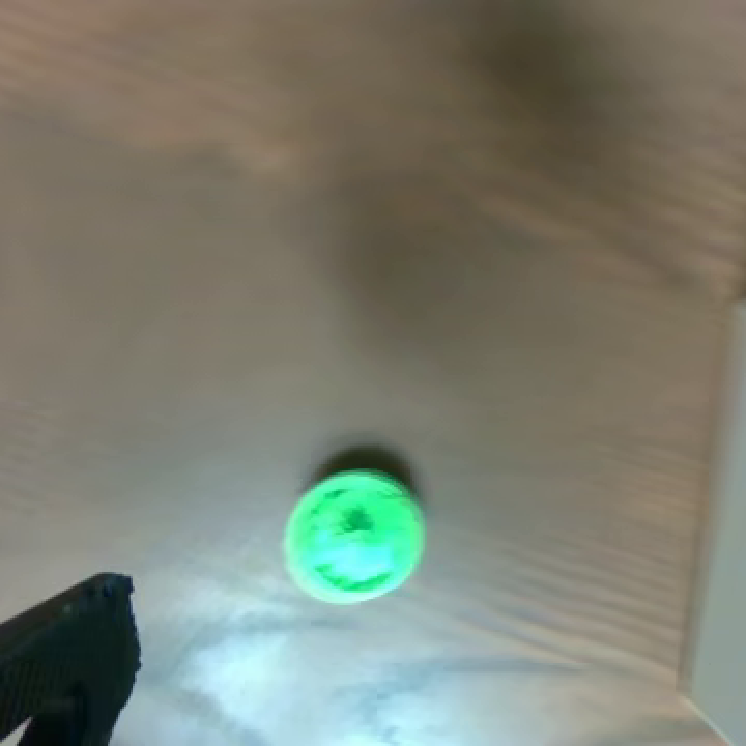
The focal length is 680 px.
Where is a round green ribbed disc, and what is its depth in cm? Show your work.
Position in the image: (357, 525)
Endpoints: (287, 537), (423, 537)
Apparent span = 423 − 287 = 136 px
Physical span ≈ 5.5 cm
Depth = focal length × physical span / apparent span = 680 × 5.5 / 136 = 27.5 cm
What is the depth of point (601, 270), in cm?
31.2
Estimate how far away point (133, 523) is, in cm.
28.5
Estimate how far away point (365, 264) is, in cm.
30.0
